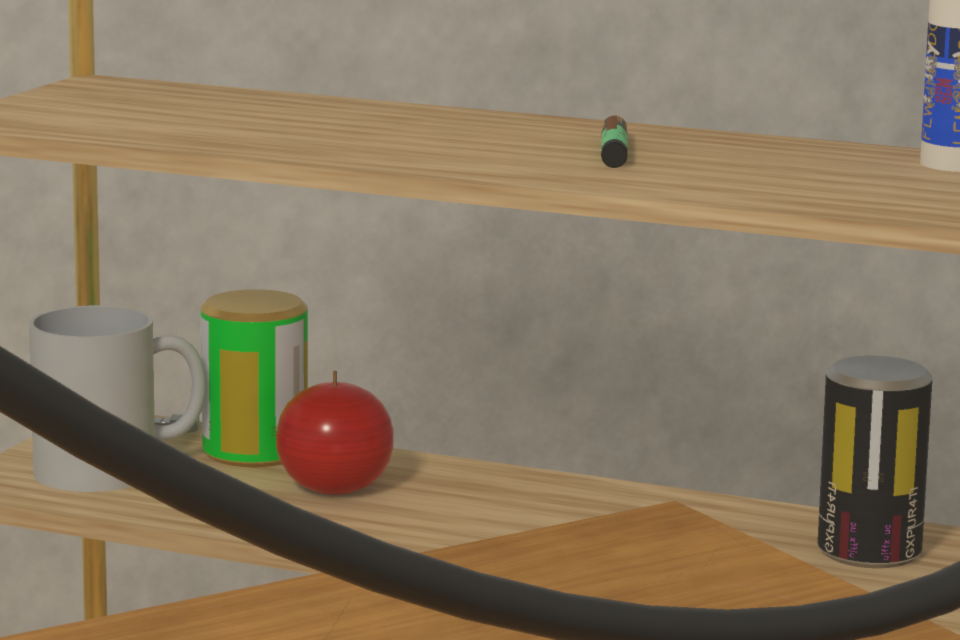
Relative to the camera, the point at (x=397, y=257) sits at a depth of 3145 mm.
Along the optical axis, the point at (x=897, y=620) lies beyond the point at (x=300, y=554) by 107 mm.
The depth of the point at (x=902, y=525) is 1688 mm.
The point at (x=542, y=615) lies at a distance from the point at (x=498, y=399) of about 2664 mm.
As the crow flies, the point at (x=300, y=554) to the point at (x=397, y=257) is 2609 mm.
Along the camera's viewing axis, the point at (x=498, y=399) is 3243 mm out.
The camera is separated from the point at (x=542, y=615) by 579 mm.
